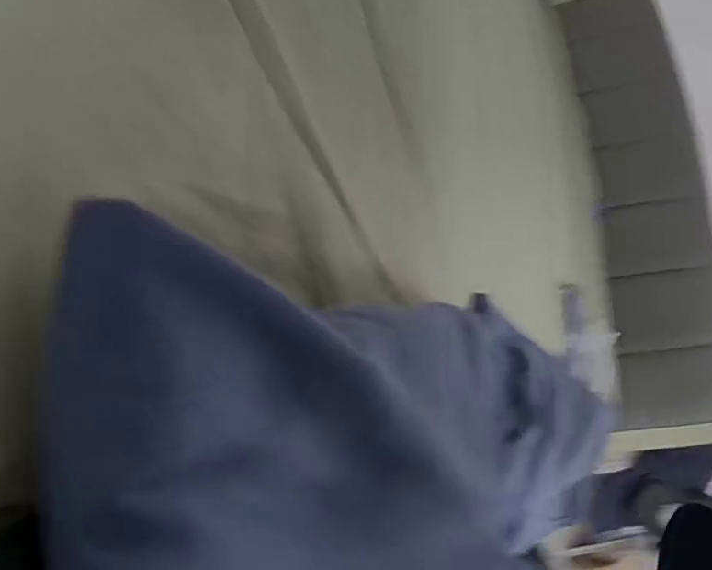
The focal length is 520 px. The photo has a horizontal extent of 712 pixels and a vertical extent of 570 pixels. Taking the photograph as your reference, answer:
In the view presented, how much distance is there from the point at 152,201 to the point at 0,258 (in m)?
0.042

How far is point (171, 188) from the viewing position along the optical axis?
0.120m

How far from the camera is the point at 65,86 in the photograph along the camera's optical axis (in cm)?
9.0

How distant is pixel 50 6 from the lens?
0.275 feet

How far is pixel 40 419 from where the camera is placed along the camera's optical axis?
77 mm

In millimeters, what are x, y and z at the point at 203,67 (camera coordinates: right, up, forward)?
(-43, 59, 132)

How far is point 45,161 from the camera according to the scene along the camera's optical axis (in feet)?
0.284

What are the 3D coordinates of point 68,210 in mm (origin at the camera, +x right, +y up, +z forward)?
(-55, 13, 90)

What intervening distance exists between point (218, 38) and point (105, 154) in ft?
0.195

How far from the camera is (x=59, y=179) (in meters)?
0.090

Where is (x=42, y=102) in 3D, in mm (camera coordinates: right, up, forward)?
(-61, 34, 85)

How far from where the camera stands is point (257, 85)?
0.507 ft

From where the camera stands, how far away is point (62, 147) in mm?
91

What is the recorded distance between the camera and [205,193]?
0.130 m
